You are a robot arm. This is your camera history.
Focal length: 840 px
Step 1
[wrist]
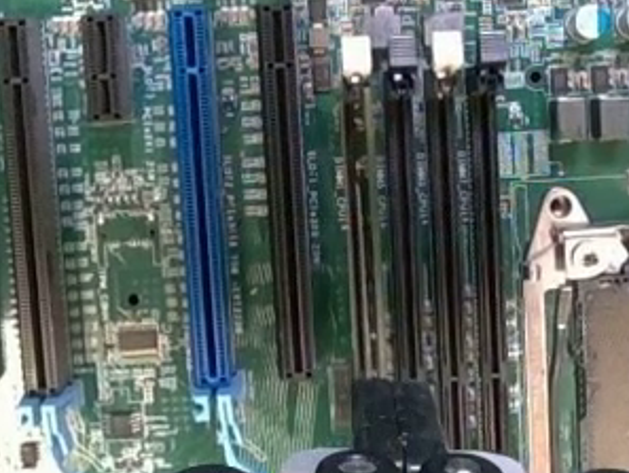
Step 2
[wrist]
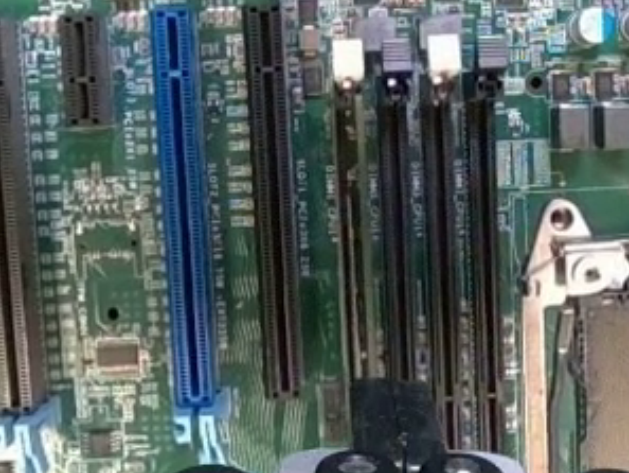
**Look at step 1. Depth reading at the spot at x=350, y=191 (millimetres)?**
Depth: 207 millimetres.

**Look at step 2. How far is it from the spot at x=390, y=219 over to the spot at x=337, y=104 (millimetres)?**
About 30 millimetres apart.

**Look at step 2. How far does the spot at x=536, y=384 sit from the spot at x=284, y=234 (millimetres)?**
71 millimetres or so.

